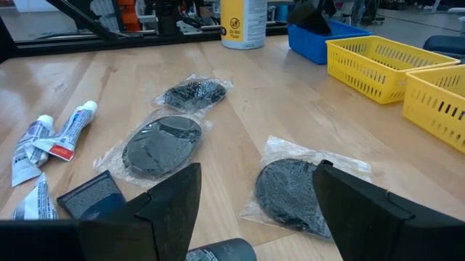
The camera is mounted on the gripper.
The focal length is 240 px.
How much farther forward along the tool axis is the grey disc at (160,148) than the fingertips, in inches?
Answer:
5 in
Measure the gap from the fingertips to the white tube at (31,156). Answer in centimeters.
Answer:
24 cm
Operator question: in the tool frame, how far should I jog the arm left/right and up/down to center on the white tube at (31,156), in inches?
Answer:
8 in to the left, 2 in down
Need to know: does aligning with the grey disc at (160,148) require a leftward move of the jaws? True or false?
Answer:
True
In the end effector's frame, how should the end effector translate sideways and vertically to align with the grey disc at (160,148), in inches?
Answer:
3 in to the left, 2 in down
